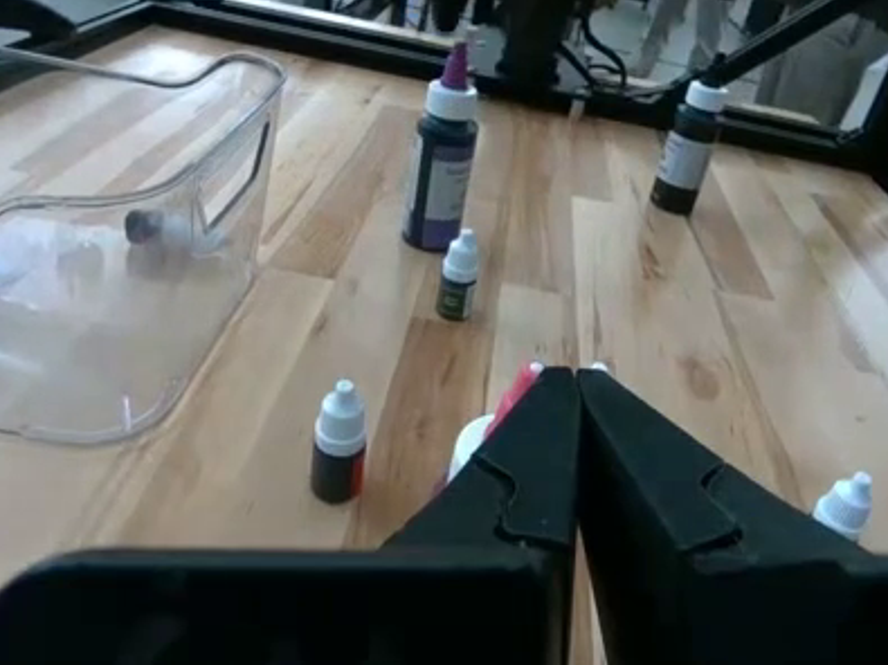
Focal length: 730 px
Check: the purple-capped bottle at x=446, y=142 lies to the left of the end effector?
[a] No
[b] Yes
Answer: [b]
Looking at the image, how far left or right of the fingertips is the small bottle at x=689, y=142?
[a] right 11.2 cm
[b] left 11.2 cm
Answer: [a]
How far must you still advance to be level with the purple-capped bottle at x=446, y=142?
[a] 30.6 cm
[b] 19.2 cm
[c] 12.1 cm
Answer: [a]
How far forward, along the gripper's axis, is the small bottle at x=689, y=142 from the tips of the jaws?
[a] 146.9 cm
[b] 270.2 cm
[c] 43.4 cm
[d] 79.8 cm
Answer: [c]
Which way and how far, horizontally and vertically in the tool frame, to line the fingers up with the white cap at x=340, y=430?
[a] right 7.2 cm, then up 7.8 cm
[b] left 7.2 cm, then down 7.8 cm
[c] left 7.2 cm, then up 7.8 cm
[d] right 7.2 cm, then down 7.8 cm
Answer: [b]
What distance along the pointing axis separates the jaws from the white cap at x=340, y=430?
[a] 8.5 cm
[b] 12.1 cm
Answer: [b]
